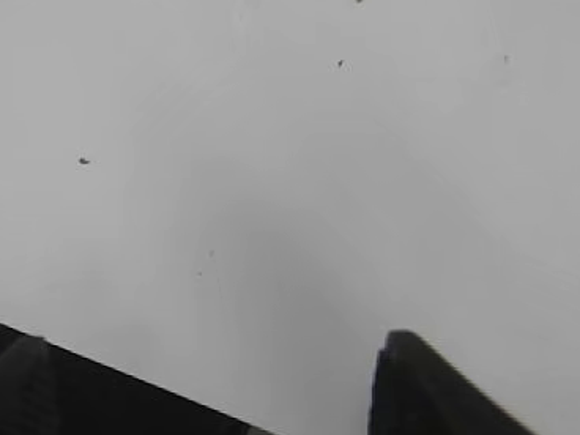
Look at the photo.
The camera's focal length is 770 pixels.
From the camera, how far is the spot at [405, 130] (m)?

~0.340 m

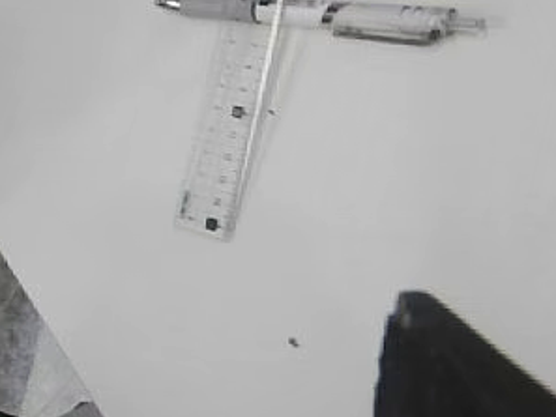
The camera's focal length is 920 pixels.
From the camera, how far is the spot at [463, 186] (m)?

~0.356 m

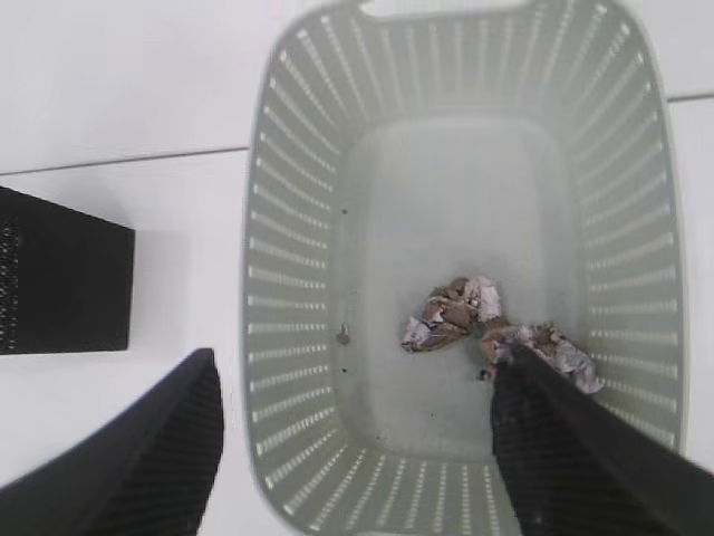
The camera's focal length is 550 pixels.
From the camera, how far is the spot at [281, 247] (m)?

~0.251 m

